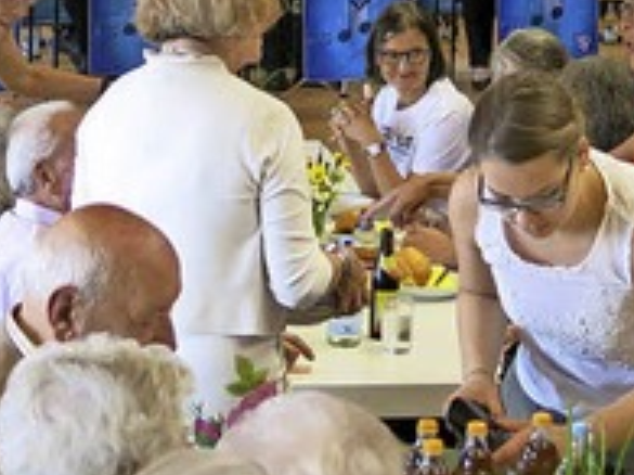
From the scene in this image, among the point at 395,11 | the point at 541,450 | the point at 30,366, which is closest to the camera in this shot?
the point at 30,366

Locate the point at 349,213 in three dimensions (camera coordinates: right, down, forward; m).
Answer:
(0.08, -0.06, 7.68)

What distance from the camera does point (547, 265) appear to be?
16.3 ft

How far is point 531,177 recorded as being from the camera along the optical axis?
15.7ft

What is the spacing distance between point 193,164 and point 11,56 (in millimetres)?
2298

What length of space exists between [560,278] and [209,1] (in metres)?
0.78

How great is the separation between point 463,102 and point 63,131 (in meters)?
2.68

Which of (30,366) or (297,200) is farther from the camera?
(297,200)

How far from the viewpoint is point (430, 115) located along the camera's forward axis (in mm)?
8145

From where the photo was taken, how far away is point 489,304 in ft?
17.6

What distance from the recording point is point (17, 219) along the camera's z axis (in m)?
5.43

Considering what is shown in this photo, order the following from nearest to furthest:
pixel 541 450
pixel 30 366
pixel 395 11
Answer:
pixel 30 366 → pixel 541 450 → pixel 395 11

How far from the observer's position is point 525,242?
4.97 m

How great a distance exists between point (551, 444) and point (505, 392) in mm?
691

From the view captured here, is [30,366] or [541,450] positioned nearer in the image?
[30,366]

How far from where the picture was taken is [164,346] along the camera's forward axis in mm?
4257

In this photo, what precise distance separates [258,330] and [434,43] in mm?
3229

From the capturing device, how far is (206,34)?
5.14m

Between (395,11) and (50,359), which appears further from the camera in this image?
(395,11)

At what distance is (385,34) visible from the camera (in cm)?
819

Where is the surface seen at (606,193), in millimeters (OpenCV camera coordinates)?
(480, -73, 4897)

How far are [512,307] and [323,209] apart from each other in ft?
6.70

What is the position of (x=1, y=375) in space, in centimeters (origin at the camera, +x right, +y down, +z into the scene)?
(-44, 19, 420)
